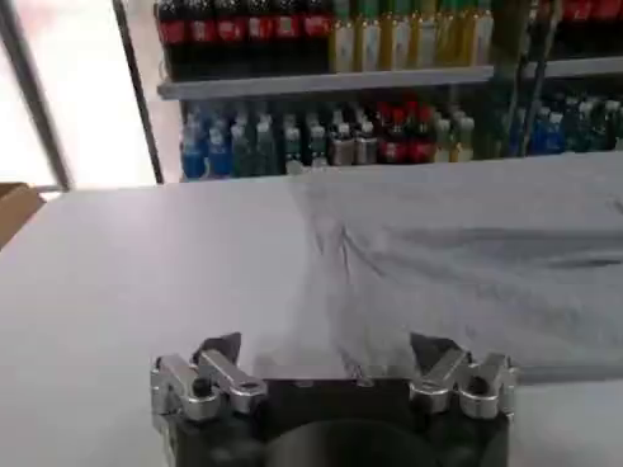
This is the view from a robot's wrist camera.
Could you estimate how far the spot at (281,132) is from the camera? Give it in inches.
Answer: 48.0 inches
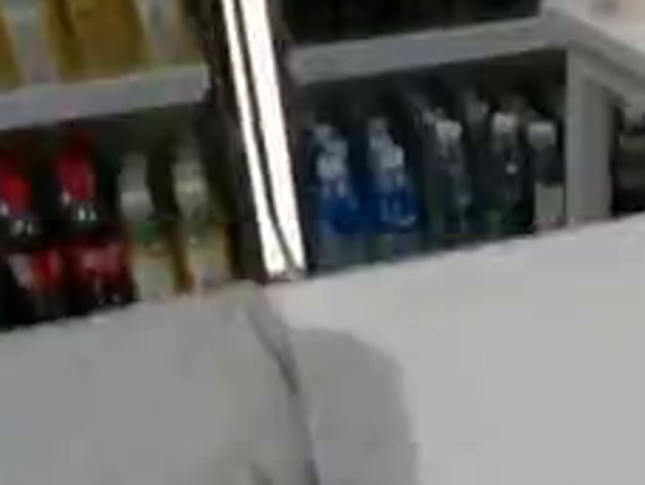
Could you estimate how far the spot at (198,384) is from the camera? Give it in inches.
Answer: 16.0 inches
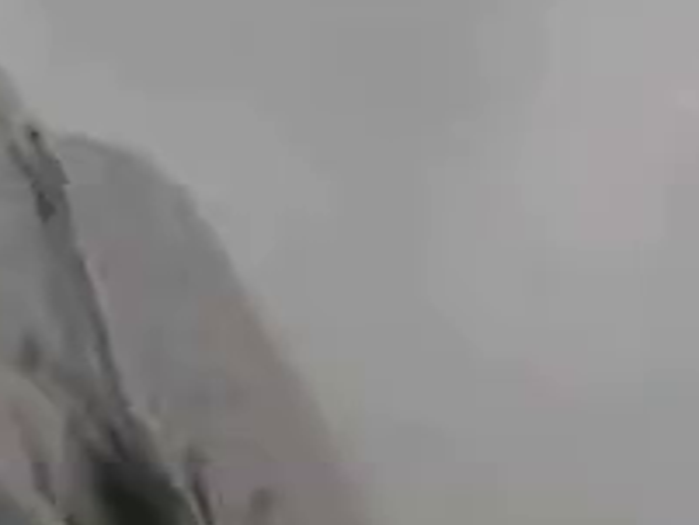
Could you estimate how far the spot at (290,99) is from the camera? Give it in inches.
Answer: 17.1 inches
